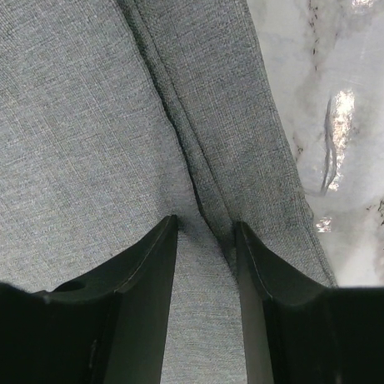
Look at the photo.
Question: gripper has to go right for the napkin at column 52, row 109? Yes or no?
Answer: No

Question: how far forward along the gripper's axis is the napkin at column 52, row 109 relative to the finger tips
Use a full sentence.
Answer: The approach-axis offset between the TCP and the napkin at column 52, row 109 is 32 mm.

